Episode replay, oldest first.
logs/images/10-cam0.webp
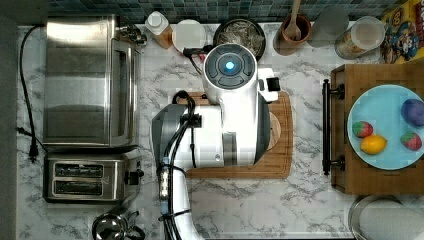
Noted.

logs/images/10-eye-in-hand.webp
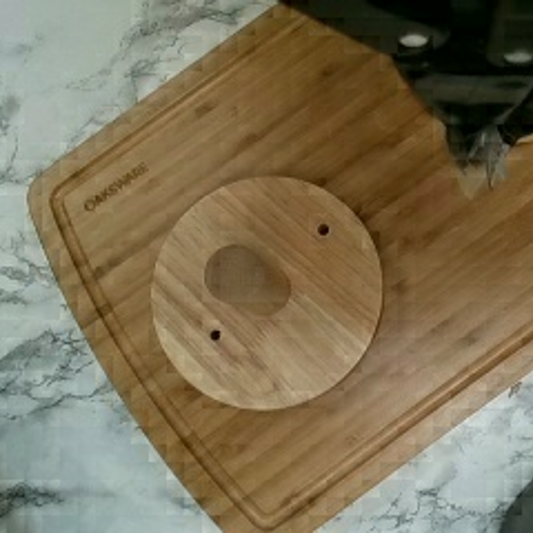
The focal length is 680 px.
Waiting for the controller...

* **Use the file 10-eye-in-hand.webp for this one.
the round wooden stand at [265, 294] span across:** 13.8 centimeters
